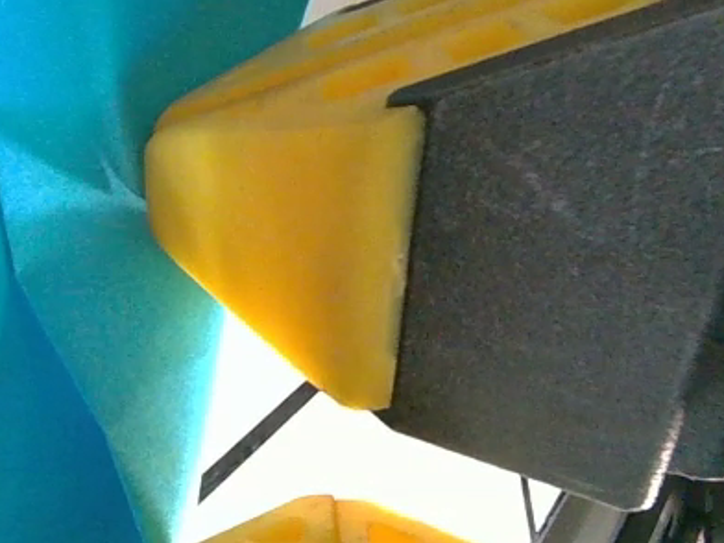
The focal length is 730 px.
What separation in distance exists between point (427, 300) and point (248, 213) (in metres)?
0.022

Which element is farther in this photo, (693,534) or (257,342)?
(693,534)

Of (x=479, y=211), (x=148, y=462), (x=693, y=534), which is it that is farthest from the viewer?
(x=693, y=534)

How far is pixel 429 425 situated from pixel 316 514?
17 mm

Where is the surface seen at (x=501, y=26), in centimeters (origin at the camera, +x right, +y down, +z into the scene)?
(1.5, -2.6, 7.8)

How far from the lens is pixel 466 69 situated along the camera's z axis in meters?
0.068

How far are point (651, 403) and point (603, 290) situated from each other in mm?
16

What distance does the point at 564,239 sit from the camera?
70 mm

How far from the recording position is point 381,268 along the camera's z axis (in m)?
0.071

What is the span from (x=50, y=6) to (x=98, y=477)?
58 millimetres

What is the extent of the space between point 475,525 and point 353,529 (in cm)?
11.2

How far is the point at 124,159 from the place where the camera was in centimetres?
8.9

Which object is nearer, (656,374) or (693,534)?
(656,374)

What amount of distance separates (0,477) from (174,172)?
0.133 feet

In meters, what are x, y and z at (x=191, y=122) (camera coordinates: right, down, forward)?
(-0.020, -0.017, 0.083)

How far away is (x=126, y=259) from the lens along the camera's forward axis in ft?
0.301

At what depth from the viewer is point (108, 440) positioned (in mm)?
92

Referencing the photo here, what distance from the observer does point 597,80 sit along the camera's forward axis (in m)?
0.064

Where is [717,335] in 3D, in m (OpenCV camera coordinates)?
(0.040, 0.007, 0.084)

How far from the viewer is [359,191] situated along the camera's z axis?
6.8 centimetres

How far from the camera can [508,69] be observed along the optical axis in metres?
0.064

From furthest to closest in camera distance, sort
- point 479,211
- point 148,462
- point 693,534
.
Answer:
point 693,534 → point 148,462 → point 479,211
